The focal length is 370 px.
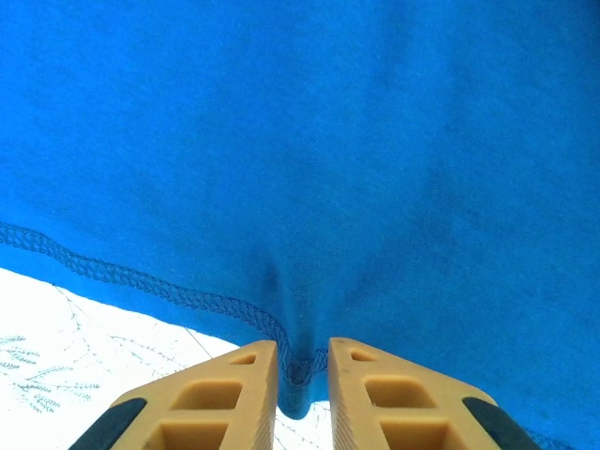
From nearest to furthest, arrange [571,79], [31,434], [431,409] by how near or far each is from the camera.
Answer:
[431,409]
[571,79]
[31,434]

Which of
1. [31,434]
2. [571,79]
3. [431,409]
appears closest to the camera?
[431,409]

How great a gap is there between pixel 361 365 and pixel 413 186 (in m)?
0.05

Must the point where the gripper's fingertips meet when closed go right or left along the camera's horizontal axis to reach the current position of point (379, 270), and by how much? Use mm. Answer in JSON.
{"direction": "right", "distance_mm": 22}

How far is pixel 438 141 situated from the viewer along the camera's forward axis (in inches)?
3.93

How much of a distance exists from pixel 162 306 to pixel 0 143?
0.225ft

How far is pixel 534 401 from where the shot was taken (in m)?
0.11

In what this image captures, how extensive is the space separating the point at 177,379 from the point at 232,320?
41 millimetres

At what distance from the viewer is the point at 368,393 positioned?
72 millimetres

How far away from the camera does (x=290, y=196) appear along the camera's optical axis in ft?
0.34

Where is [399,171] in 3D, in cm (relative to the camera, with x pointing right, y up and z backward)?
(2.7, 1.5, -10.2)

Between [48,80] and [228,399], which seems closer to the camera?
[228,399]

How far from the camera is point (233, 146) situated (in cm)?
10.5

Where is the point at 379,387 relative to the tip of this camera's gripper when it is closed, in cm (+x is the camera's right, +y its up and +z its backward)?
(1.5, 0.2, 2.1)

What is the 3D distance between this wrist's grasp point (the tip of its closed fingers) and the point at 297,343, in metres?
0.02

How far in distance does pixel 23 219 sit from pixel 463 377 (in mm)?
144

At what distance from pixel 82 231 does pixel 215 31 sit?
0.07 m

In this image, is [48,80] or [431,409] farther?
[48,80]

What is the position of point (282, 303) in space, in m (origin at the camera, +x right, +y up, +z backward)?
(-0.005, -0.024, -0.110)

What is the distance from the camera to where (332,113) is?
10.0 centimetres

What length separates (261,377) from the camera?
72 millimetres

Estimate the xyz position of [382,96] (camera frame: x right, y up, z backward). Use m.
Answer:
(0.022, 0.034, -0.098)

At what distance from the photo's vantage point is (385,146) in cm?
10.1

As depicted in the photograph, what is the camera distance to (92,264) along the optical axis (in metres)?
0.11

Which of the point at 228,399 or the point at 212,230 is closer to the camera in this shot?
the point at 228,399

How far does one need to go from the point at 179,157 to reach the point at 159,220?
0.02m

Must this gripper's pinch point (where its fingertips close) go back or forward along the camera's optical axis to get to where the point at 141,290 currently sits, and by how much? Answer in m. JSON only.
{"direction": "forward", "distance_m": 0.020}
